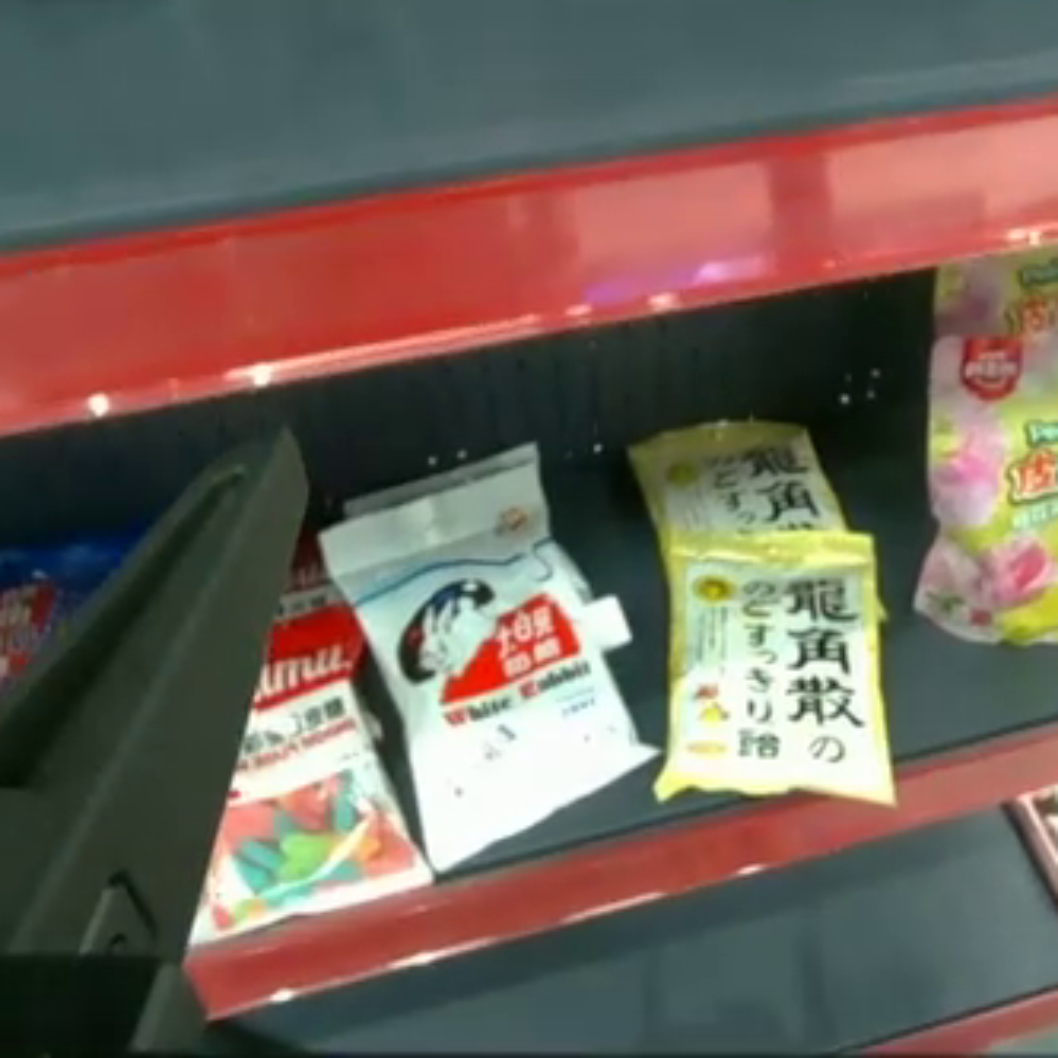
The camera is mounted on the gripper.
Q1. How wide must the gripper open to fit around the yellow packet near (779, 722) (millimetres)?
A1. 123

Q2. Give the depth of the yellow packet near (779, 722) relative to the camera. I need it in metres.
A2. 0.593

